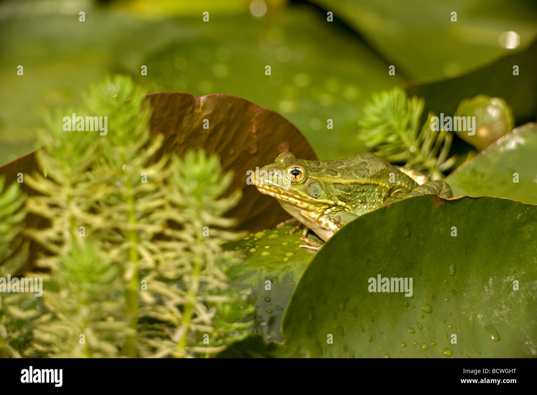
Operator: In terms of distance to the camera, which is greater: point (307, 44) or the frog seen at (338, 190)?
Robot: point (307, 44)
Operator: How far does the lily pad seen at (270, 272) lie from the point of view of this shot? (in cm)
Robot: 20.5
Operator: Between point (418, 248) and point (5, 115), which is at greater depth?
Robot: point (5, 115)
